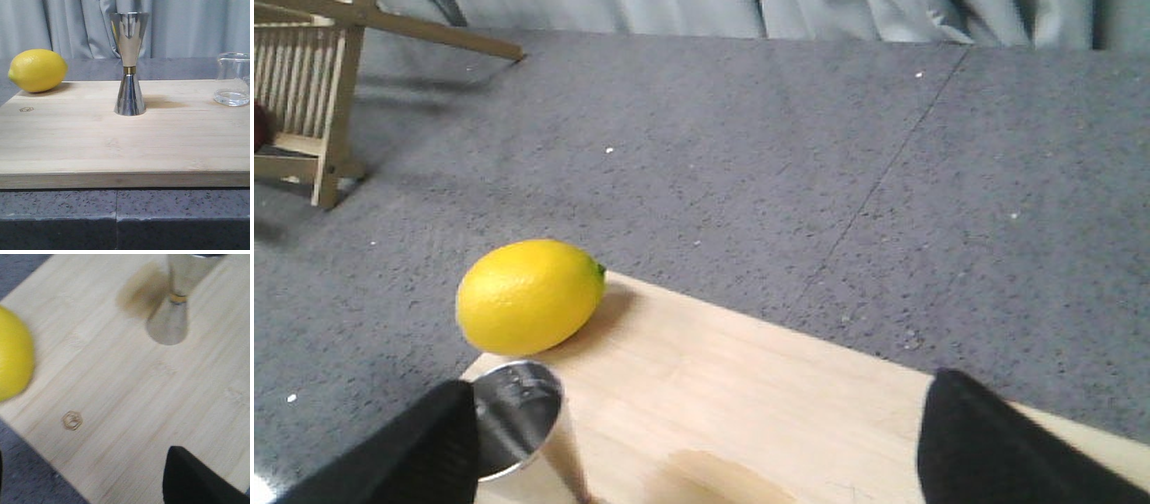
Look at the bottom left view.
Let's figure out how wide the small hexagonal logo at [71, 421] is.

About 1.7 cm.

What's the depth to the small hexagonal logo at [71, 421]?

I'd estimate 26.2 cm.

